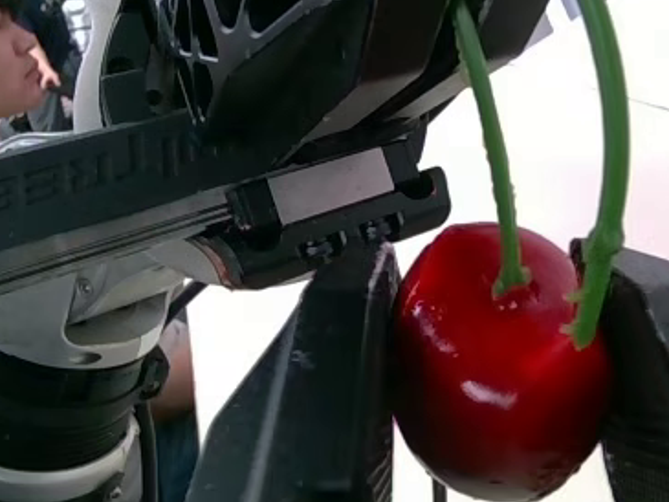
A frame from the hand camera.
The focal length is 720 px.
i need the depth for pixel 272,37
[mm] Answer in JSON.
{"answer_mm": 70}
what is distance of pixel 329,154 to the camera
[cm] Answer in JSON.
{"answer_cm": 10.6}
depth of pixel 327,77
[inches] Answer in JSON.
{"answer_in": 2.8}
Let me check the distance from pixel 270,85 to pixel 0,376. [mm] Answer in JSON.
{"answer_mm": 193}
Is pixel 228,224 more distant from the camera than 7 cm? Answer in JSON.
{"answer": true}
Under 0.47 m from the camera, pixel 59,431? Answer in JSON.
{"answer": true}
